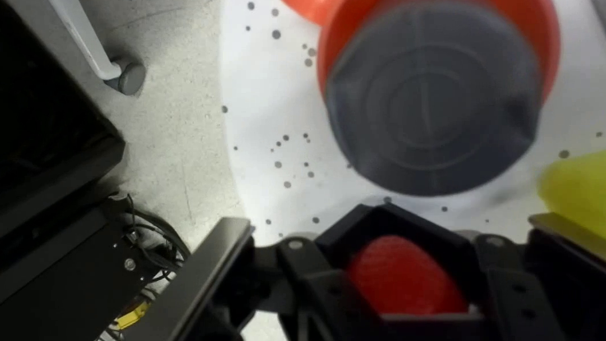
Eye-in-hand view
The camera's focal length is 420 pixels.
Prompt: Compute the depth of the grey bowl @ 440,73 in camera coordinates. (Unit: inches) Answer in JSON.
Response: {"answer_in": 3.3}

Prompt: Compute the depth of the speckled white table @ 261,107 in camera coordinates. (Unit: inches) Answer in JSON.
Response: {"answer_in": 6.5}

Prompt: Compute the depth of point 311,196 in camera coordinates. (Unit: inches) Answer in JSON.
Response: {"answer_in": 6.9}

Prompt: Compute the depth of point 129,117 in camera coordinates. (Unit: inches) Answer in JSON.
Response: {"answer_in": 32.5}

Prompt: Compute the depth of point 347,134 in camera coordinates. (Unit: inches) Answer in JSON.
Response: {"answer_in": 3.7}

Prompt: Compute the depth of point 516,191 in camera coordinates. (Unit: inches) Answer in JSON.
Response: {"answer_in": 6.0}

